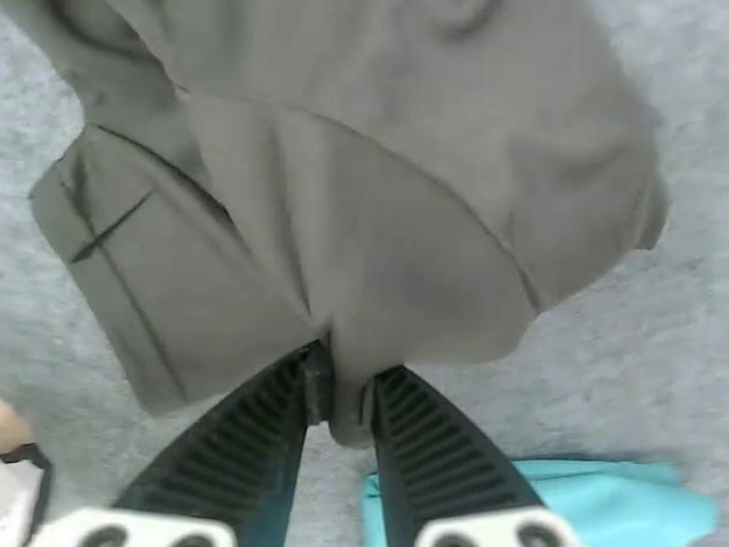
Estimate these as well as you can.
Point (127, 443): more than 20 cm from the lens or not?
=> yes
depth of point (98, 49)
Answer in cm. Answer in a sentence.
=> Along the camera's viewing axis, point (98, 49) is 18 cm out.
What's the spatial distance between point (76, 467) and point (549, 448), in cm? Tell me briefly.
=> Straight-line distance, point (76, 467) to point (549, 448): 24 cm.
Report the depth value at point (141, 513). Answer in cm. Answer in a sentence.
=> From where the picture was taken, point (141, 513) is about 8 cm away.
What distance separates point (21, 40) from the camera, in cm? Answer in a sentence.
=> Point (21, 40) has a depth from the camera of 19 cm.
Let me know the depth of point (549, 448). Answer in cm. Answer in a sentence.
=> Point (549, 448) has a depth from the camera of 28 cm.
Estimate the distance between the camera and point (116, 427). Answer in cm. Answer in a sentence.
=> The scene depth at point (116, 427) is 25 cm.
